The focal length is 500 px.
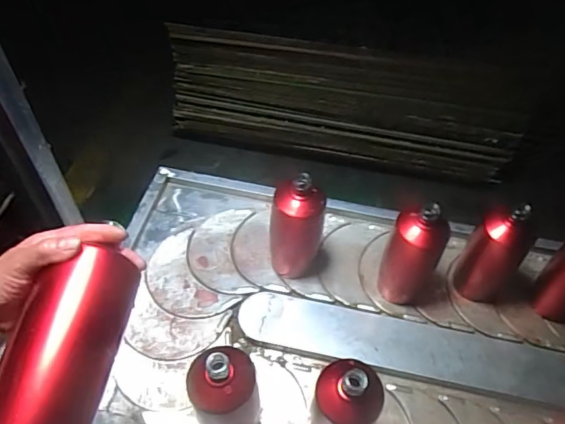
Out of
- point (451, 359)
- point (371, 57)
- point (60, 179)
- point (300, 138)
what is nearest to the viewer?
point (60, 179)

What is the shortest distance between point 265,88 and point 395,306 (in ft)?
3.522

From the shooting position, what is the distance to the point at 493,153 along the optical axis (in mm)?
1699

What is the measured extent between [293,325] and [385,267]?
182 mm

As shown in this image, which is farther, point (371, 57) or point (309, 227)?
point (371, 57)

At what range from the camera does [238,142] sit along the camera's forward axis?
192.3 cm

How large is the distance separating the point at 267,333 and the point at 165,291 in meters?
0.185

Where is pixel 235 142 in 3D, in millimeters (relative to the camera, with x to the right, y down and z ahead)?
(-179, -268, 1919)

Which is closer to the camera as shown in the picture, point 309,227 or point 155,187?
point 309,227

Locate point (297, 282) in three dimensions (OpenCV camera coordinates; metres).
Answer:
(0.025, 0.119, 0.837)

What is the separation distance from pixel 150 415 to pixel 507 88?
145.2 cm

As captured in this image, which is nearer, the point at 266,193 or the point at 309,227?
the point at 309,227

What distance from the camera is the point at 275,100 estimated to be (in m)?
1.720

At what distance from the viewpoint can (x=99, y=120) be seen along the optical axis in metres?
1.854

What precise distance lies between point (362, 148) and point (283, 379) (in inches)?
48.04

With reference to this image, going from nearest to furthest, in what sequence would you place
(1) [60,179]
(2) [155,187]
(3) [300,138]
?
(1) [60,179]
(2) [155,187]
(3) [300,138]

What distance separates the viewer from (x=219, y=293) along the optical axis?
0.820 meters

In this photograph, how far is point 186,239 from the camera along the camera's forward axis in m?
0.886

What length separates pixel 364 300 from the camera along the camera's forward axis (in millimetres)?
828

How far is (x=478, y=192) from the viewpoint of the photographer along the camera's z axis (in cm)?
187.1

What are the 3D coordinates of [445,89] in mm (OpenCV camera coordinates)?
(537, -405, 1635)

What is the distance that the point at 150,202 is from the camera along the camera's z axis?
0.924m

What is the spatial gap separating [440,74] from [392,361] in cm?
114.9
